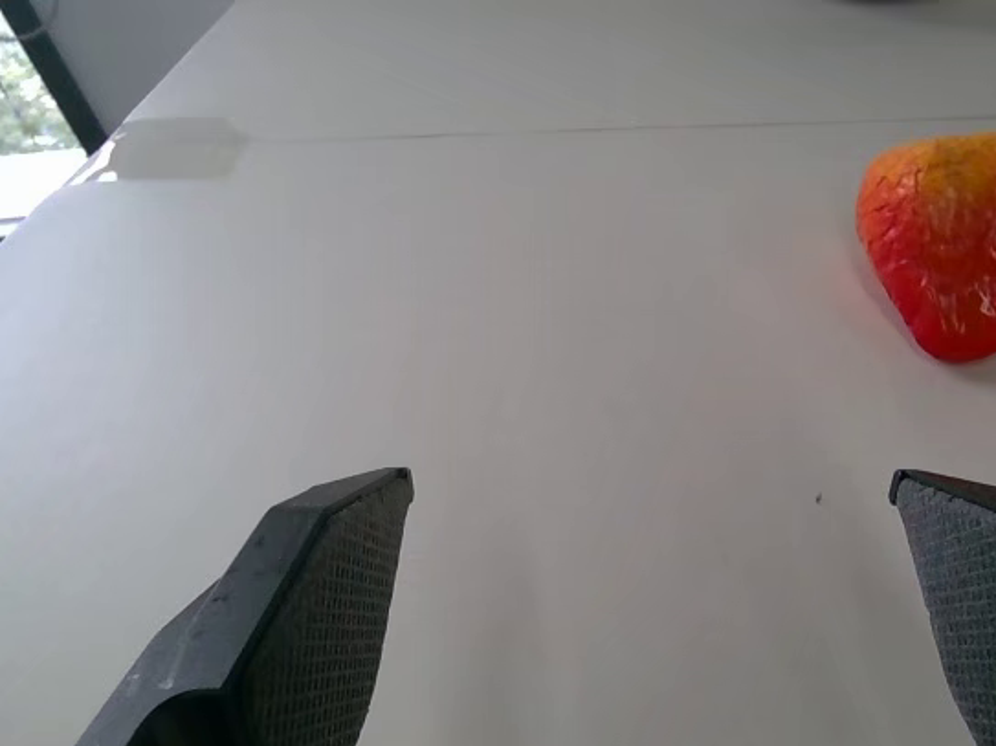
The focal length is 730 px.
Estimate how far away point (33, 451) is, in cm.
19.9
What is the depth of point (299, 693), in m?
0.07
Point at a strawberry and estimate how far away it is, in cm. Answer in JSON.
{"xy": [956, 235], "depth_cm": 20.1}
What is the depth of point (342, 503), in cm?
8.1
